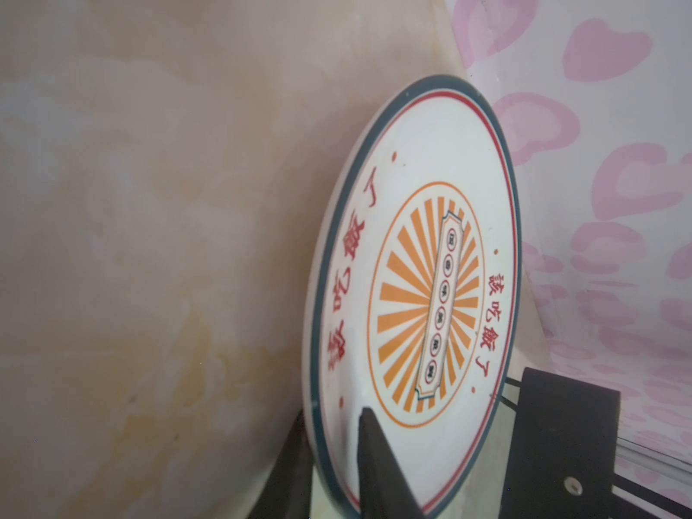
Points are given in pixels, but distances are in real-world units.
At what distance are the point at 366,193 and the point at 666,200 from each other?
0.253m

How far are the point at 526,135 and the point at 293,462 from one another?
24.5cm

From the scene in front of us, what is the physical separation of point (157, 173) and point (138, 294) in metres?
0.025

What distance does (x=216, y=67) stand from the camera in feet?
0.224

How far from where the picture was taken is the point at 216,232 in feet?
0.234

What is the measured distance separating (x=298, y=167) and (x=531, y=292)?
13.68 inches

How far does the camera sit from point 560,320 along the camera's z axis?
15.59 inches

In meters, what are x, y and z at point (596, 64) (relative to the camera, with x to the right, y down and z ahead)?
(0.142, -0.104, 0.171)

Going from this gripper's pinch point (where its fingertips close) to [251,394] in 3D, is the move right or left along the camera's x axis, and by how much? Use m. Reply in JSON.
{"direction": "left", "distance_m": 0.022}

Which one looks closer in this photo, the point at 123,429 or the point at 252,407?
the point at 123,429

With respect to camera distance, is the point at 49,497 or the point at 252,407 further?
the point at 252,407

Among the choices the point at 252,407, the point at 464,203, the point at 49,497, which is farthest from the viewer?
the point at 464,203

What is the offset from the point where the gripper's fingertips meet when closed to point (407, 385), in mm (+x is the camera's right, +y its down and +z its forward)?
(31, -1, 30)

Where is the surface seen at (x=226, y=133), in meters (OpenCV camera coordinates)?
(-0.030, -0.029, 0.071)

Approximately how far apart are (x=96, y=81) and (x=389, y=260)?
90mm

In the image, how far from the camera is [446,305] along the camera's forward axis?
5.68 inches

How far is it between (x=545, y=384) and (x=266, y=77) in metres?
0.237

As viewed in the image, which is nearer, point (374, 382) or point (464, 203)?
point (374, 382)

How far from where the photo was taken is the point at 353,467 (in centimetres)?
9.3

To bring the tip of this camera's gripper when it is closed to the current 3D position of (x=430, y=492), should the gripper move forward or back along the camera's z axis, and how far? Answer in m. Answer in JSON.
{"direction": "forward", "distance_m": 0.042}

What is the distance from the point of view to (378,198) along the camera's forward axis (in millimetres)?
100

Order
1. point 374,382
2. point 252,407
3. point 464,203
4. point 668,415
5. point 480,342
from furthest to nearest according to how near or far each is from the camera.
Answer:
point 668,415
point 480,342
point 464,203
point 374,382
point 252,407

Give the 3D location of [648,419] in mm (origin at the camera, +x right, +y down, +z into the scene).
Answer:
(519, 257, 523)

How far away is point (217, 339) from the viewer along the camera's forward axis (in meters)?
0.074

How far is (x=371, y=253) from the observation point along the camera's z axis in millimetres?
101

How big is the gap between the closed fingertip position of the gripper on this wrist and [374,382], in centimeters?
2.2

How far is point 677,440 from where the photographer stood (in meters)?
0.532
